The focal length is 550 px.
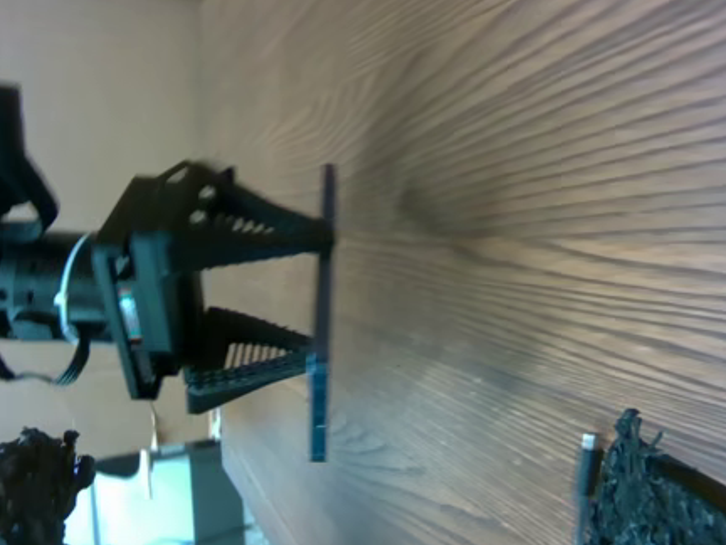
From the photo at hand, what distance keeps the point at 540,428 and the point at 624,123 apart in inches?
5.95

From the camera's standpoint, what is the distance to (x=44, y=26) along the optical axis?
77.3 cm

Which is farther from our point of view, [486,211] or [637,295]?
[486,211]

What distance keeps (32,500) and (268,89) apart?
580 mm

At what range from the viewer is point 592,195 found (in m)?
0.244

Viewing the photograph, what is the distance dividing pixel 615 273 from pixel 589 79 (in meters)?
0.086

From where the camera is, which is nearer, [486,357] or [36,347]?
[486,357]

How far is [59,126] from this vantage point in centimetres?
80.1

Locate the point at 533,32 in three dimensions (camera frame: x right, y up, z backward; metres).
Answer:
(0.083, 0.117, -0.267)

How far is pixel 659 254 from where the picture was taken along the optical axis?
0.219 metres

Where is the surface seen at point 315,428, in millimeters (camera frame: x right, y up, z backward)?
(-20, -65, -229)

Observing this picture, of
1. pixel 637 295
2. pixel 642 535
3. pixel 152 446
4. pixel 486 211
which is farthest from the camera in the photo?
pixel 152 446

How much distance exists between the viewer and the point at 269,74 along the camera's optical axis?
0.599m

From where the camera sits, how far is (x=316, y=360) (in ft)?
0.685

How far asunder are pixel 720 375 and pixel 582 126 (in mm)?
116

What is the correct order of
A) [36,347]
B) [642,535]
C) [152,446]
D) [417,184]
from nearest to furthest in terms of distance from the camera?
1. [642,535]
2. [417,184]
3. [36,347]
4. [152,446]

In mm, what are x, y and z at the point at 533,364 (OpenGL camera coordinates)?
(87, -47, -283)

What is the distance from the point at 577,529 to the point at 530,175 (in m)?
0.172

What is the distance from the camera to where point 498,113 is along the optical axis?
29.2 cm

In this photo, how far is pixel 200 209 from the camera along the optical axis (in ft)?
0.791

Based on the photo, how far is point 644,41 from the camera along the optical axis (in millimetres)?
218

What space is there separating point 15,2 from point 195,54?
0.260 metres

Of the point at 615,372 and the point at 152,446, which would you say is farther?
the point at 152,446
